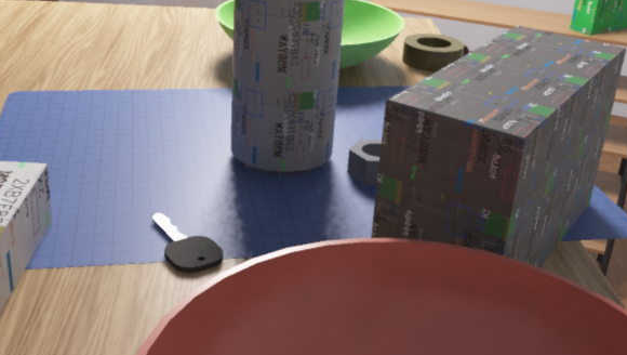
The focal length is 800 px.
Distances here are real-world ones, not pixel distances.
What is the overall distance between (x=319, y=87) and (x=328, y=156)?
54 millimetres

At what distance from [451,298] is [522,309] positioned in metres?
0.029

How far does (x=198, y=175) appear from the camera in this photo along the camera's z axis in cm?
50.5

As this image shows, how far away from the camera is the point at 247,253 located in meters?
0.428

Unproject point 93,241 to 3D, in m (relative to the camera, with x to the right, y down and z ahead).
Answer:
(-0.118, 0.034, 0.428)

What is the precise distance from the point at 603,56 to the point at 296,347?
24.3 cm

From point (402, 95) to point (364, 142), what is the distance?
159mm

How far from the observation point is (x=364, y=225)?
463mm

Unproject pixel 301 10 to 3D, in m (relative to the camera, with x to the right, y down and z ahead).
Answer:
(-0.007, -0.096, 0.459)

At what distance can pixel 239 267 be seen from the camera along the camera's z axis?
1.034 ft

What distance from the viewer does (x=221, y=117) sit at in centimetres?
59.1

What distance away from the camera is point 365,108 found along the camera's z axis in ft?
2.051

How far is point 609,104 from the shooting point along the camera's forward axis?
18.30 inches

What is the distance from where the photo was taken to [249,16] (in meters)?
0.468

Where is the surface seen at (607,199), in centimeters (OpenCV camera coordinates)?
(18.5, 1.4, 51.2)

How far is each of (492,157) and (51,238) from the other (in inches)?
9.31

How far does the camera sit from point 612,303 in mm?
311

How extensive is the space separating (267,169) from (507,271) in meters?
0.207
